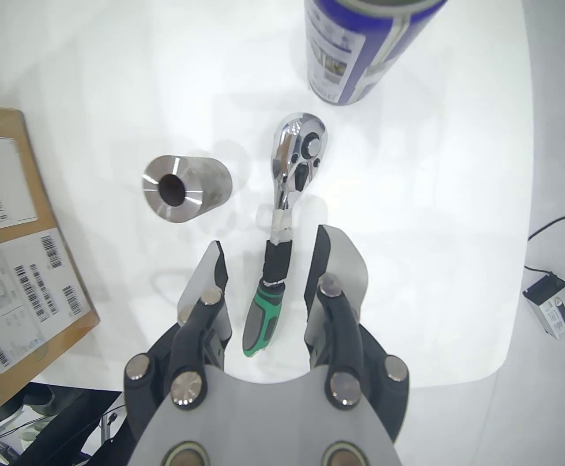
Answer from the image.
Which is the closer of the two, the point at <269, 99> or the point at <250, 224>?
the point at <269, 99>

What is the depth value of the point at <101, 369>, in cm?
28.7 centimeters

distance from camera to the steel cylinder near <186, 187>, in cm?
12.0 centimeters

What's the front-to-back distance from the point at <219, 342> to the point at <411, 136>, relative to the camera, in cm?
5.5 centimeters

How far off is the point at <194, 121> from whoever took this picture, in cm?
15.5 centimeters

Tell me the distance between the camera and the point at <163, 46>. (in cm)
13.9 centimeters

need distance the steel cylinder near <186, 187> to the point at <163, 46>
(in cm)
11.4 centimeters

